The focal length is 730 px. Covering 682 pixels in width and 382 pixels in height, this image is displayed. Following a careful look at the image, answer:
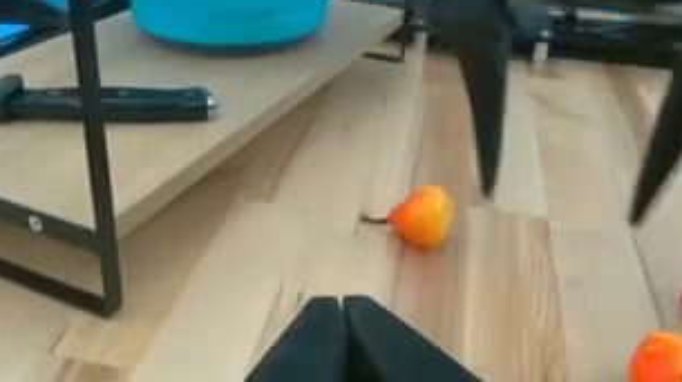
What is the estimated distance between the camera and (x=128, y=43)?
497mm

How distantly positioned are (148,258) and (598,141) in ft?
1.07

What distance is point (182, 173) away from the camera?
1.153 feet

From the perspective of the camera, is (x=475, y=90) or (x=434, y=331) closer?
(x=475, y=90)

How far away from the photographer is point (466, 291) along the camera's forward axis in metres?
0.36

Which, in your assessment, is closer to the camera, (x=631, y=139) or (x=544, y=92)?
(x=631, y=139)

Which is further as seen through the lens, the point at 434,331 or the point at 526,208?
the point at 526,208

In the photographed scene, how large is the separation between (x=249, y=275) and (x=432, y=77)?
0.32 meters

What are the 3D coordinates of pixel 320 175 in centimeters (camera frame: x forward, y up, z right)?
(45.3, 0.9, -1.3)

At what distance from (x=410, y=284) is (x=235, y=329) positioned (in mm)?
91

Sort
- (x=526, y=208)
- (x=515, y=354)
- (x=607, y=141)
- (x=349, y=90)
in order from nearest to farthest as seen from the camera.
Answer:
(x=515, y=354) < (x=526, y=208) < (x=607, y=141) < (x=349, y=90)

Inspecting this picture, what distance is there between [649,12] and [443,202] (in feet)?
0.48

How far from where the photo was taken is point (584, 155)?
49.9 centimetres

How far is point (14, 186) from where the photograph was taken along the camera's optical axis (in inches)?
12.82

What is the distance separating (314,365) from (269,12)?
41.9 centimetres

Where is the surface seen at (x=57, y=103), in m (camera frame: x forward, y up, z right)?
(0.388, 0.048, -0.156)

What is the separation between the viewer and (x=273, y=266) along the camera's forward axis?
365 mm

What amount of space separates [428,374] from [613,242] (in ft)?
1.17

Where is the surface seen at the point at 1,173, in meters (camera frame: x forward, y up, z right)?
(0.337, 0.009, -0.164)

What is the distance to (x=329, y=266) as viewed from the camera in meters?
0.37

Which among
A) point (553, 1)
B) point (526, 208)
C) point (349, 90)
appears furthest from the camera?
point (349, 90)

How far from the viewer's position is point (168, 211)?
403 mm

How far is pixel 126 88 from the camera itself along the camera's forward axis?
40.2 centimetres
